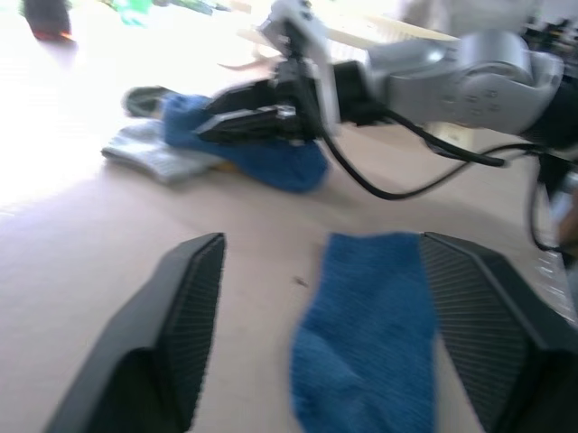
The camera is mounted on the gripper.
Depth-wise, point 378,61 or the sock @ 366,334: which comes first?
The sock @ 366,334 is the nearer one.
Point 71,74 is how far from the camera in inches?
I'd say 16.3 in.
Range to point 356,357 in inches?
It's about 7.5 in away.
